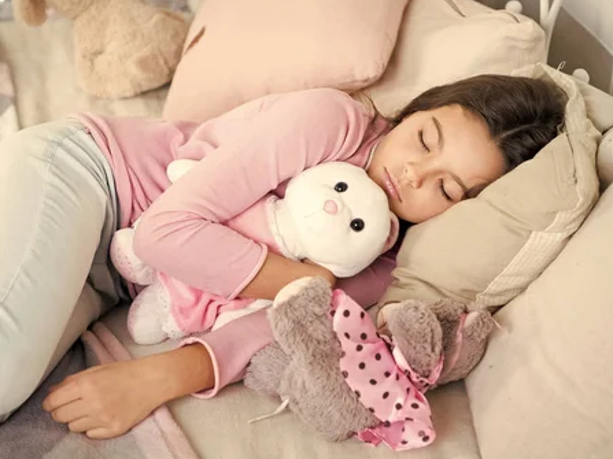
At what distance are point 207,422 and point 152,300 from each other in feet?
0.79

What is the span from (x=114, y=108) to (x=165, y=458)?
2.92 feet

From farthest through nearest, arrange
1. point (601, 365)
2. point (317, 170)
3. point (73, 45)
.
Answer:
point (73, 45), point (317, 170), point (601, 365)

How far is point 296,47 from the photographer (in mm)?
1317

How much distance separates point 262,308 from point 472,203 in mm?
358

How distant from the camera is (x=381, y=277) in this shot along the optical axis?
1205 mm

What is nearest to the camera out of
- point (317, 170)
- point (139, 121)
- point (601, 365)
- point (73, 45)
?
point (601, 365)

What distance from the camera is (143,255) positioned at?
1.09m

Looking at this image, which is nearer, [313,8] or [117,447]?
[117,447]

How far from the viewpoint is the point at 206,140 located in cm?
124

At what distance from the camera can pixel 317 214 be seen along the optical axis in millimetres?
1028

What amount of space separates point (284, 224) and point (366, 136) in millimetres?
230

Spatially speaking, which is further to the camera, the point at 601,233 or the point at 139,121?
the point at 139,121

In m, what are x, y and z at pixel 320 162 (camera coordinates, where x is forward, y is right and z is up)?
(1.13, 0.02, 0.10)

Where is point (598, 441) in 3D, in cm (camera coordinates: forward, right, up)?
(86, 35, -25)

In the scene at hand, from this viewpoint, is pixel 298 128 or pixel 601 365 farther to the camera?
pixel 298 128

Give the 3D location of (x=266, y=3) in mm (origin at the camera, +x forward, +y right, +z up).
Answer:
(1399, -77, 440)

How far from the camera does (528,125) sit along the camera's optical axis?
114 cm

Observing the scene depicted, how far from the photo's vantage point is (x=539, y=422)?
90 centimetres

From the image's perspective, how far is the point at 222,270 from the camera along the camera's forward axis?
107cm

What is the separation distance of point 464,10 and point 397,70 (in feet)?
0.60

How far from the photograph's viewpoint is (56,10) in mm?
1646

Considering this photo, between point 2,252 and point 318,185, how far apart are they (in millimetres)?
460
